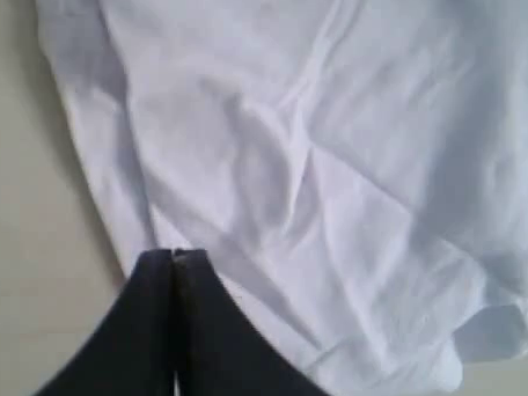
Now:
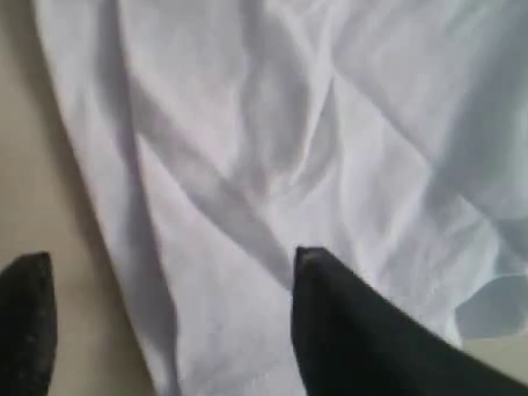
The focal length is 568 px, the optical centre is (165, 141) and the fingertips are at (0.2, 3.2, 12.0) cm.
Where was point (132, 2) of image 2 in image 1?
[139, 115]
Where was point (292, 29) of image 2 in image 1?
[267, 121]
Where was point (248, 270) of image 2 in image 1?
[250, 307]
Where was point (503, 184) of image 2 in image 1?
[480, 226]
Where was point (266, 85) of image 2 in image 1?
[252, 161]
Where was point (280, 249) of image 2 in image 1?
[277, 289]
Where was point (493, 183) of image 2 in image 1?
[471, 226]
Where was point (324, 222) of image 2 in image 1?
[316, 266]
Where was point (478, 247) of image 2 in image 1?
[465, 280]
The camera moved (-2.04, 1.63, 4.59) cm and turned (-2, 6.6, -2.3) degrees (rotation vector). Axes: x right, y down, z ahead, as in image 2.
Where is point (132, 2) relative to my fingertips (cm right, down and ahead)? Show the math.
Same point in image 1: (139, 115)
Lens distortion: small
Without the rotation = (139, 115) rotated by (2, -6.6, 2.3) degrees = (74, 92)
Shift in y = 92 − 2 = 90 px
Pixels from centre = 92 − 141 = -49 px
Depth = (focal length × move down − pixels from centre × move ahead) / shift = (568 × 1.63 − (-49) × 4.59) / 90 = (925.84 − (-224.91)) / 90 = 1150.75 / 90 = 12.8 cm
Right of the camera = (x − centre x) × depth / focal length = (132 − 165) × 12.8 / 568 = -0.7 cm
Down from the camera = (y − centre y) × depth / focal length = (2 − 141) × 12.8 / 568 = -3.1 cm
From the fingertips = (right, down, depth) − fingertips = (-0.7, -3.1, 12.8) − (0.2, 3.2, 12.0) = (-0.9, -6.3, 0.8) cm
Would closing now pinch that exact spot? no
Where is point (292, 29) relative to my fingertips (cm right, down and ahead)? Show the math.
Same point in image 1: (267, 121)
Lens distortion: small
Without the rotation = (267, 121) rotated by (2, -6.6, 2.3) degrees = (202, 104)
Shift in x = 202 − 292 = -90 px
Pixels from centre = 202 − 165 = 37 px
Depth = (focal length × move right − pixels from centre × move ahead) / shift = (568 × (-2.04) − 37 × 4.59) / (-90) = (-1158.72 − 169.83) / (-90) = -1328.55 / (-90) = 14.8 cm
Right of the camera = (x − centre x) × depth / focal length = (292 − 165) × 14.8 / 568 = 3.3 cm
Down from the camera = (y − centre y) × depth / focal length = (29 − 141) × 14.8 / 568 = -2.9 cm
From the fingertips = (right, down, depth) − fingertips = (3.3, -2.9, 14.8) − (0.2, 3.2, 12.0) = (3.1, -6.1, 2.8) cm
Would closing now pinch that exact spot? no
